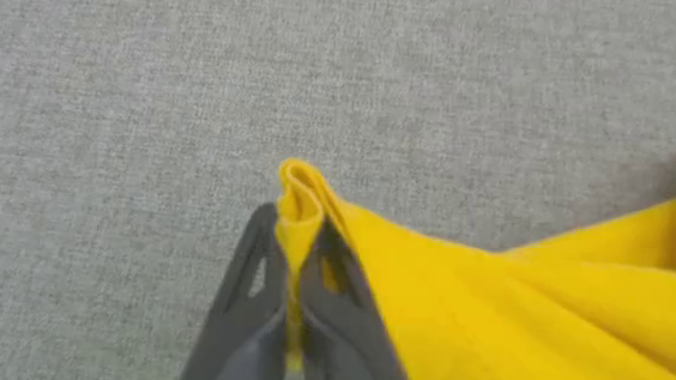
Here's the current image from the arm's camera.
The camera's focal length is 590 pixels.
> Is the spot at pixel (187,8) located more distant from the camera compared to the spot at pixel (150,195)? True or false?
true
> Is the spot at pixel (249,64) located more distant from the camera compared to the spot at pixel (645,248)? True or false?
true
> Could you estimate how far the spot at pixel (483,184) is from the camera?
16.3 centimeters
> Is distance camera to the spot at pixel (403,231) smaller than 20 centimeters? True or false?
true
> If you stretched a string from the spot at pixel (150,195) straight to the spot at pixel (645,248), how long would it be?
13.0 centimeters
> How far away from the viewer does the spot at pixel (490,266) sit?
14.5 centimeters
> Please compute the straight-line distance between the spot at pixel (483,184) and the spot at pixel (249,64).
7.7 centimeters
